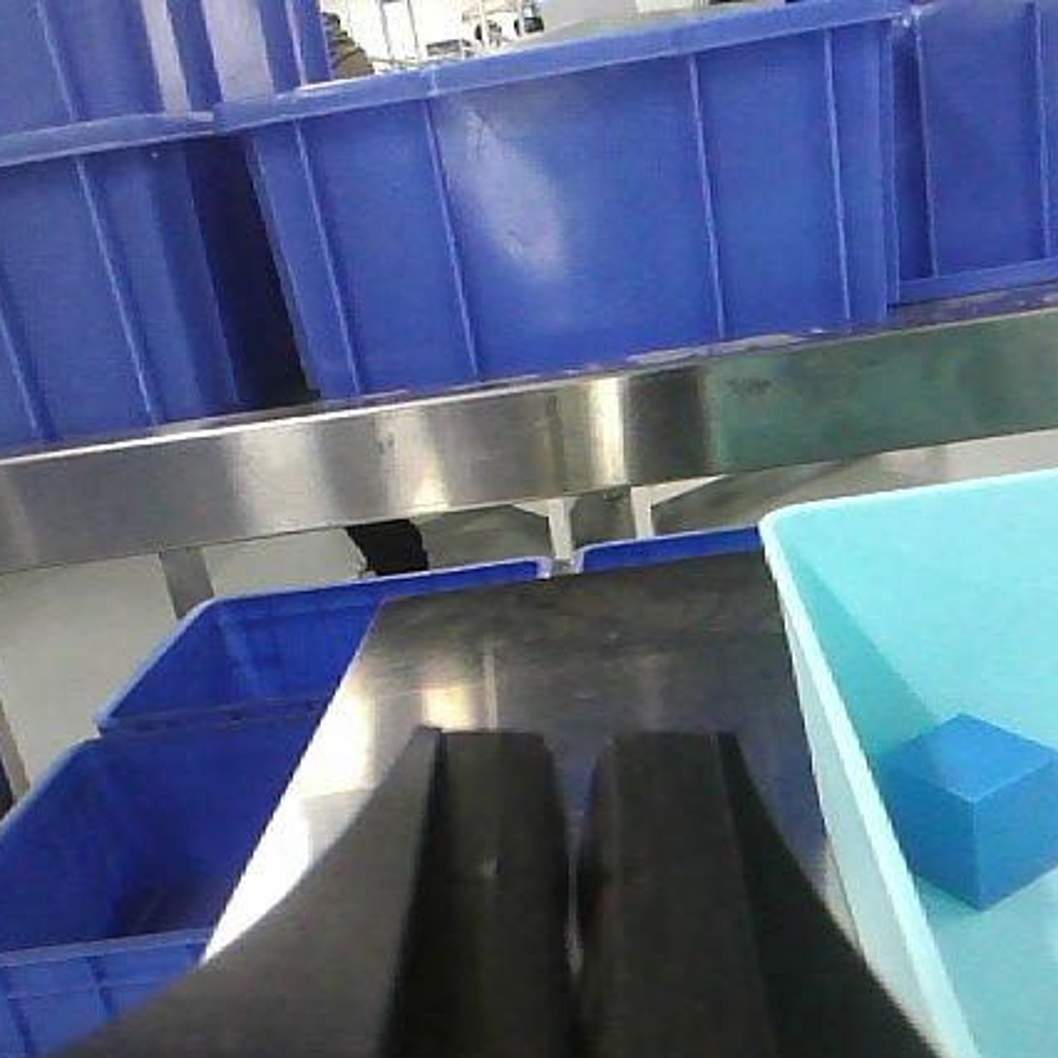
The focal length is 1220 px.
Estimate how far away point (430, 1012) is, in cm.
8.1
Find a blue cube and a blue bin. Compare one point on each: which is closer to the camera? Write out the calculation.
Blue cube: pixel (974, 793), depth ≈ 32.5 cm
Blue bin: pixel (599, 199), depth ≈ 64.1 cm
Depths: 32.5 < 64.1
Closer to the camera: blue cube
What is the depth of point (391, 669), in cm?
55.6
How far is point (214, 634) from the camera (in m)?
1.40
